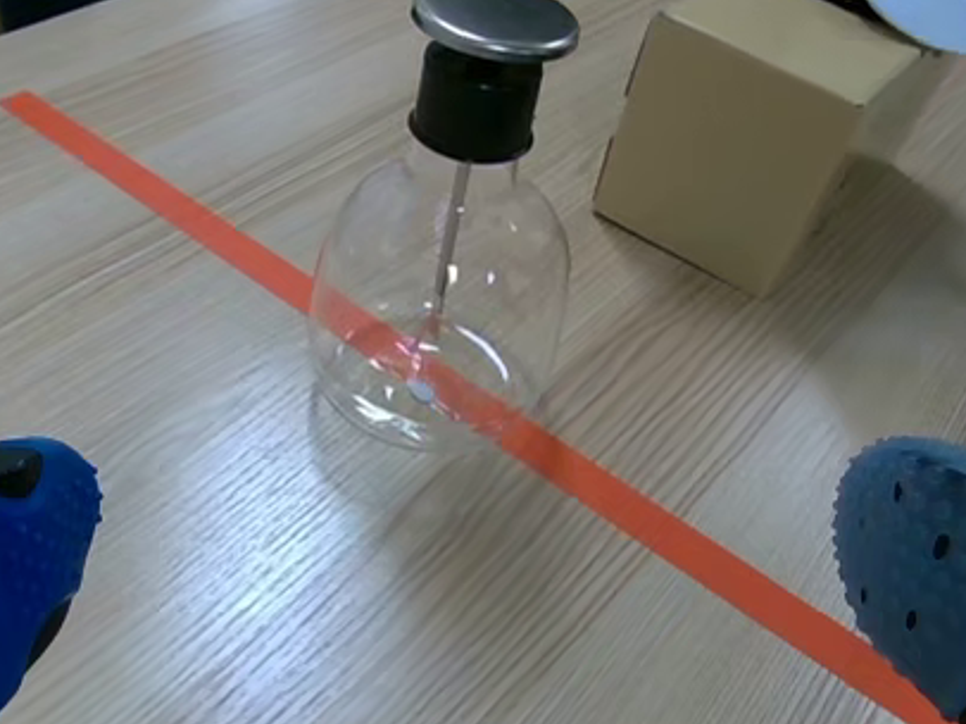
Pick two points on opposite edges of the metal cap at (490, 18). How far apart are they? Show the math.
True span ~ 4.7 cm
Opposite edges: (415, 1), (577, 39)
Apparent span = sqrt((577 - 415)**2 + (39 - 1)**2) = 166 px
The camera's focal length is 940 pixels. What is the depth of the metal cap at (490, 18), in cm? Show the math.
Depth = focal length * true span / apparent span = 940 * 4.7 / 166 = 26.6 cm
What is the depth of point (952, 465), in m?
0.086
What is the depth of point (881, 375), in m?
0.412
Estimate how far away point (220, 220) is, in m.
0.442
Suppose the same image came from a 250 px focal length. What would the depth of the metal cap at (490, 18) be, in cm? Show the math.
Depth = focal length * true span / apparent span = 250 * 4.7 / 166 = 7.1 cm
